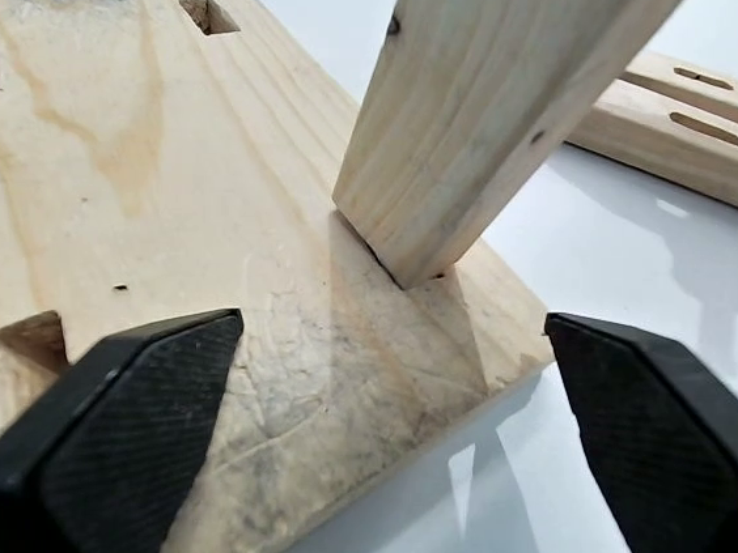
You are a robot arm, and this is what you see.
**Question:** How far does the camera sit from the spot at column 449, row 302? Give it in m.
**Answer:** 0.107 metres

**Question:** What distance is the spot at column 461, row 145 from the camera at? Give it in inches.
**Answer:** 3.5 inches

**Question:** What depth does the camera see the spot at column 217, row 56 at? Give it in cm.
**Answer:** 17.4 centimetres

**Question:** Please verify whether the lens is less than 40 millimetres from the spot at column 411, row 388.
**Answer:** no

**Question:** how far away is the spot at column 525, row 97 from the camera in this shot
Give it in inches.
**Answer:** 2.9 inches

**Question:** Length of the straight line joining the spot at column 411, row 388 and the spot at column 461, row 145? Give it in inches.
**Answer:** 2.2 inches

